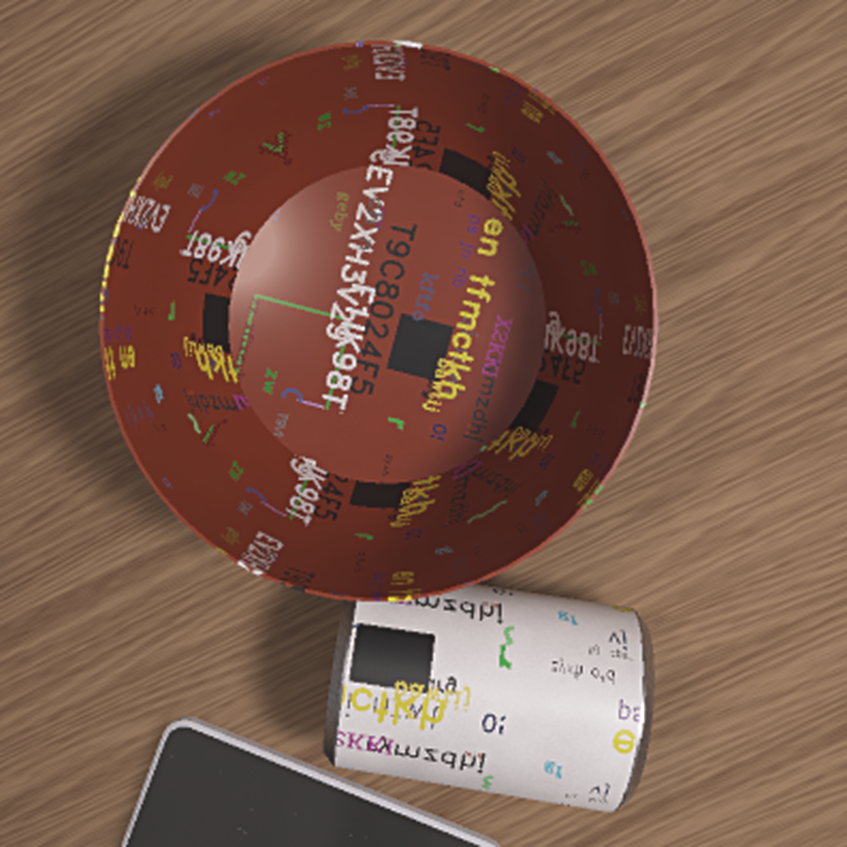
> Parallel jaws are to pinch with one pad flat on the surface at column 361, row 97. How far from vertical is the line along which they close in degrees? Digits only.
77
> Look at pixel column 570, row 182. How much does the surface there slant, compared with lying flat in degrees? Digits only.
79
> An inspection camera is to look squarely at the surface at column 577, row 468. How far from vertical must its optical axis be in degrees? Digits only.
83
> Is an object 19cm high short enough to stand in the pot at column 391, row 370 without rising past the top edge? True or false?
False.
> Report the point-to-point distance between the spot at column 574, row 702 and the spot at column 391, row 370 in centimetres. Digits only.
15
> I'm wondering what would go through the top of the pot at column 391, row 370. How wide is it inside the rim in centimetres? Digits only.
17
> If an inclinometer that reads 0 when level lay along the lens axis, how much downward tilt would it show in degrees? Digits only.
84
